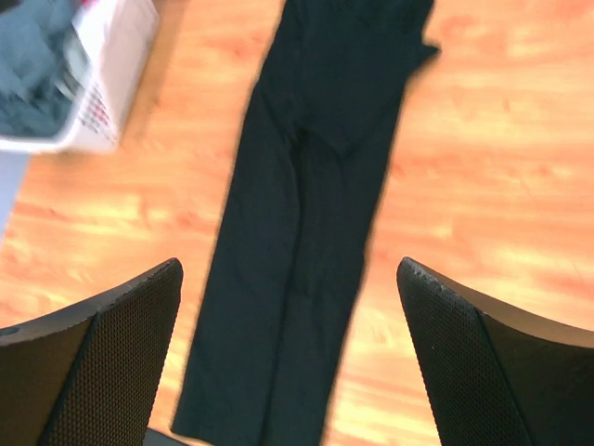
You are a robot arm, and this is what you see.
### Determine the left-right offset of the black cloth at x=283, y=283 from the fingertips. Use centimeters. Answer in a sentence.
That's 1.0cm to the left.

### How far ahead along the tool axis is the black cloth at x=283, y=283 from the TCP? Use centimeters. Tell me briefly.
14.1cm ahead.

